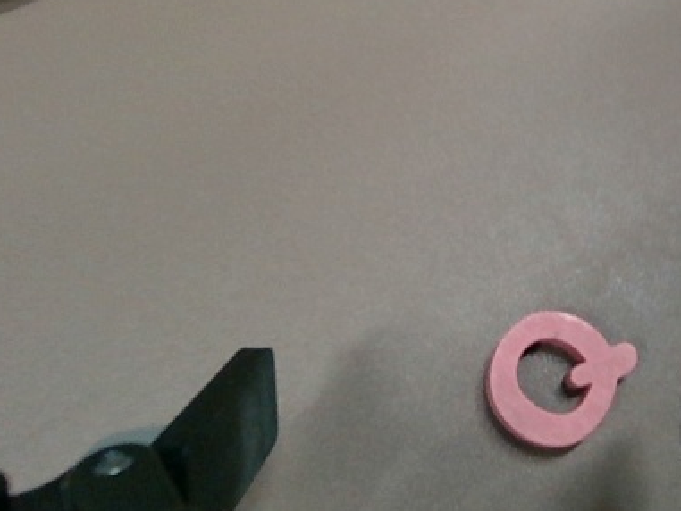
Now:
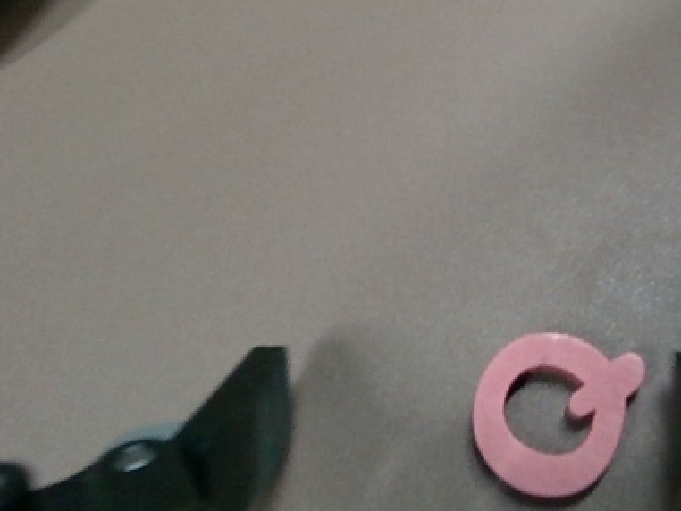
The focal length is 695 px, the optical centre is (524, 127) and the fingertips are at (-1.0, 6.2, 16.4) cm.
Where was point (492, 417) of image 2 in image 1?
[506, 371]
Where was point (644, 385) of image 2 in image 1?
[635, 371]
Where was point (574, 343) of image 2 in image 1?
[583, 326]
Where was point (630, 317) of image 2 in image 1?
[629, 313]
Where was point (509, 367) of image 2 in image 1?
[526, 334]
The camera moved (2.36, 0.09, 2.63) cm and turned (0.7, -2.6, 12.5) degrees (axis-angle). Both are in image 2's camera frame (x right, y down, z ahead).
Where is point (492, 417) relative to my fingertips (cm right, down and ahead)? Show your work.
Match in image 1: (506, 371)
Lens distortion: small
With the camera's turn undone = (506, 371) rotated by (-0.7, 2.6, -12.5) degrees = (592, 376)
Shift in x = 592 − 492 = 100 px
Pixels from centre = 592 − 524 = 68 px
Depth = (focal length × move right − pixels from centre × move ahead) / shift = (695 × 2.36 − 68 × 2.63) / 100 = (1640.2 − 178.84) / 100 = 1461.36 / 100 = 14.6 cm
Right of the camera = (x − centre x) × depth / focal length = (492 − 524) × 14.6 / 695 = -0.7 cm
Down from the camera = (y − centre y) × depth / focal length = (417 − 127) × 14.6 / 695 = 6.1 cm
From the fingertips = (right, down, depth) − fingertips = (-0.7, 6.1, 14.6) − (-1.0, 6.2, 16.4) = (0.3, -0.1, -1.8) cm
Between the fingers? yes
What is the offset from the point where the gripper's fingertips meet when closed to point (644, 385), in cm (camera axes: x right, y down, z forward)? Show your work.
Match in image 1: (635, 371)
Lens distortion: small
With the camera's turn undone = (635, 371) rotated by (-0.7, 2.6, -12.5) degrees = (720, 349)
Shift in x = 720 − 644 = 76 px
Pixels from centre = 720 − 524 = 196 px
Depth = (focal length × move right − pixels from centre × move ahead) / shift = (695 × 2.36 − 196 × 2.63) / 76 = (1640.2 − 515.48) / 76 = 1124.72 / 76 = 14.8 cm
Right of the camera = (x − centre x) × depth / focal length = (644 − 524) × 14.8 / 695 = 2.6 cm
Down from the camera = (y − centre y) × depth / focal length = (385 − 127) × 14.8 / 695 = 5.5 cm
From the fingertips = (right, down, depth) − fingertips = (2.6, 5.5, 14.8) − (-1.0, 6.2, 16.4) = (3.6, -0.7, -1.6) cm
Between the fingers? maybe
